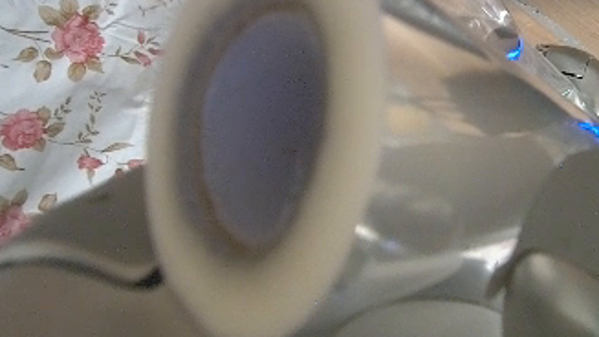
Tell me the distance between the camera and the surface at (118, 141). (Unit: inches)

25.8 in

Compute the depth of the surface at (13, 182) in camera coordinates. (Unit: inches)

25.5 in

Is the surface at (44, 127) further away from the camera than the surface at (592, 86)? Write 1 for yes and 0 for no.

1

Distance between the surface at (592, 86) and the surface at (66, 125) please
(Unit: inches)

26.3 in

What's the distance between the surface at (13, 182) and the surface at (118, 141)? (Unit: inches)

4.8 in

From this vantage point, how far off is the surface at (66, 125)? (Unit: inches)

25.7 in

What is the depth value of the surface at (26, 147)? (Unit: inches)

25.7 in

